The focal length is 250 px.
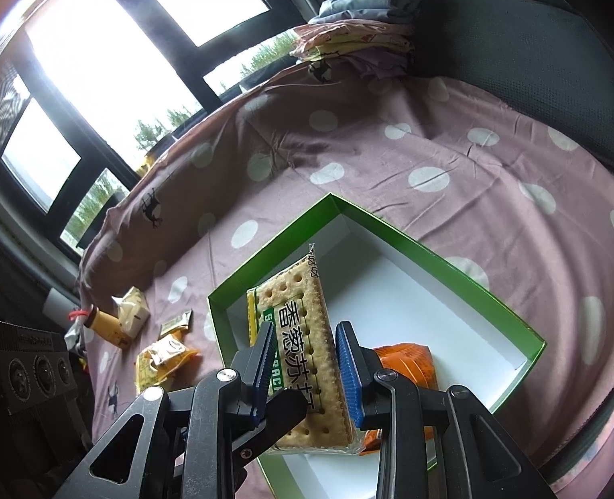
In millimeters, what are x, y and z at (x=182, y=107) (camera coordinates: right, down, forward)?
(-655, -769, 1039)

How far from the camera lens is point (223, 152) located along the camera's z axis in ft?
1.882

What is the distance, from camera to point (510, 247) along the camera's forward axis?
21.1 cm

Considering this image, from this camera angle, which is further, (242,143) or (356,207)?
(242,143)

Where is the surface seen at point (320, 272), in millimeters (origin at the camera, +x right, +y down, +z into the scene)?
(17, 30, 317)

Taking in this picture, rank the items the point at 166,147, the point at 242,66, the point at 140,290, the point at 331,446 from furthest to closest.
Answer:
the point at 166,147
the point at 242,66
the point at 140,290
the point at 331,446

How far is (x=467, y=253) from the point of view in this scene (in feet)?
0.780

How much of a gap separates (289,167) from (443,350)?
0.472 m

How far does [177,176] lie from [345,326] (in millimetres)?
633

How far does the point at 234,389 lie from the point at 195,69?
134.4cm

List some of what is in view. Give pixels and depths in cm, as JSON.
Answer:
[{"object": "orange packet", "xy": [410, 359], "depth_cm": 16.1}]

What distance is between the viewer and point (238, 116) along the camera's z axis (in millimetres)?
559

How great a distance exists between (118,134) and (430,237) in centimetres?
145.5

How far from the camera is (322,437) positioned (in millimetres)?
89

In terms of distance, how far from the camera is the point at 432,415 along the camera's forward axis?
2.39 inches

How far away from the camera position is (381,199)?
14.10 inches

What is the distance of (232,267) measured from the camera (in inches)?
16.96

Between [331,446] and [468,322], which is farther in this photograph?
[468,322]
